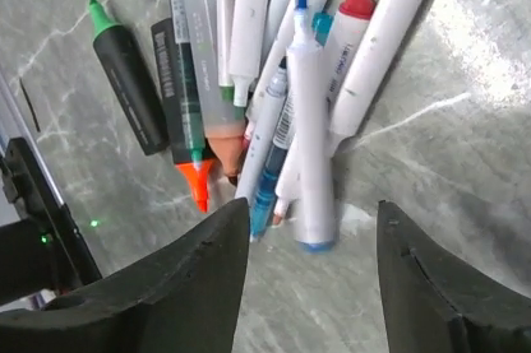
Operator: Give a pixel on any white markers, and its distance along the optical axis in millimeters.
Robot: <400, 13>, 169 millimeters
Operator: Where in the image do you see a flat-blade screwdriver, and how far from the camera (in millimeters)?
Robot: flat-blade screwdriver not visible
